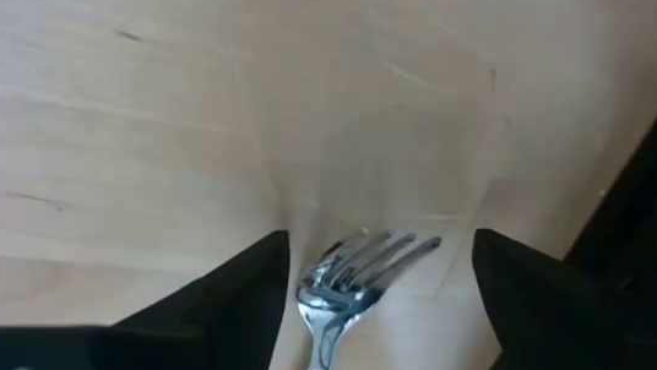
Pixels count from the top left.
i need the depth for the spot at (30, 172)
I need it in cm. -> About 9.9 centimetres.
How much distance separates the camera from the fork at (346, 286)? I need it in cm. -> About 11.7 centimetres.
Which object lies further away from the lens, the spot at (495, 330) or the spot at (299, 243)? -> The spot at (299, 243).
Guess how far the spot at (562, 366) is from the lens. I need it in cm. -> About 6.8 centimetres.
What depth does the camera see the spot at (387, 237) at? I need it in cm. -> About 11.4 centimetres.
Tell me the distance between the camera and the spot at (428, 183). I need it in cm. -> About 10.5 centimetres.
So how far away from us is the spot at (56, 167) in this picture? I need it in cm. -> About 9.9 centimetres.
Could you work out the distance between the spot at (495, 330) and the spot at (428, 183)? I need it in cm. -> About 3.9 centimetres.
